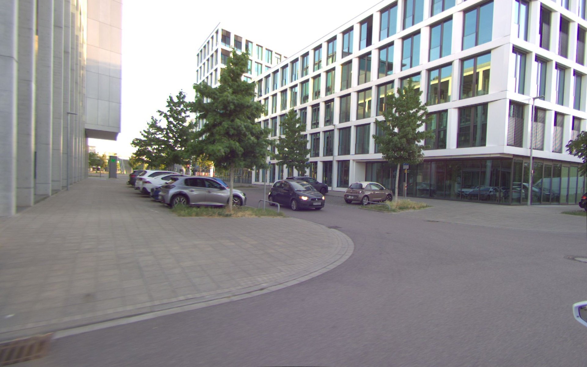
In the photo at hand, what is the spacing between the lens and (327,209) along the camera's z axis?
15075 mm

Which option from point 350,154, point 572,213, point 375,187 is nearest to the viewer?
point 572,213

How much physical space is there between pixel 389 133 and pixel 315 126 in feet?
60.4

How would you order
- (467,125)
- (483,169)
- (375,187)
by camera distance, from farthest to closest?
(483,169) > (467,125) > (375,187)

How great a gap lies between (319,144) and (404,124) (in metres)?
19.2

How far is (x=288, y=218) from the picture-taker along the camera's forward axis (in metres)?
11.2

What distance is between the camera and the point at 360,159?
105 ft

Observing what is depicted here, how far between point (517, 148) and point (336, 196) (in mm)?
12711

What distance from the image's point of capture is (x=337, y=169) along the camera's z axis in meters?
34.0

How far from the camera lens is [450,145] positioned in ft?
73.8

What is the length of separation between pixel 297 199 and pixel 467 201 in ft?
41.0

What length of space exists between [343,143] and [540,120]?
16.8m

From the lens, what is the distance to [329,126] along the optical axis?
34.4 metres

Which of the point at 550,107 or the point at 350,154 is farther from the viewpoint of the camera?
the point at 350,154

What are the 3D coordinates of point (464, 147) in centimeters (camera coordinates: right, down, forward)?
(1212, -264, 2158)

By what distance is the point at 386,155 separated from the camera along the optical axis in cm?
1864

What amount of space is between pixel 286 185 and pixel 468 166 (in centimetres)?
4729

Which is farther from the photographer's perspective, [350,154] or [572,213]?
[350,154]

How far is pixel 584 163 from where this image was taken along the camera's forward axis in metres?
16.0

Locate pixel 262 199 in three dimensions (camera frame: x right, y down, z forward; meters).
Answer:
(-1.90, 0.77, 17.44)

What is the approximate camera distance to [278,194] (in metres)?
16.5

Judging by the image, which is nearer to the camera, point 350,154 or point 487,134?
point 487,134

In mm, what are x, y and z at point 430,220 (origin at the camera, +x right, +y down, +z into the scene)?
(5511, 1365, 12338)
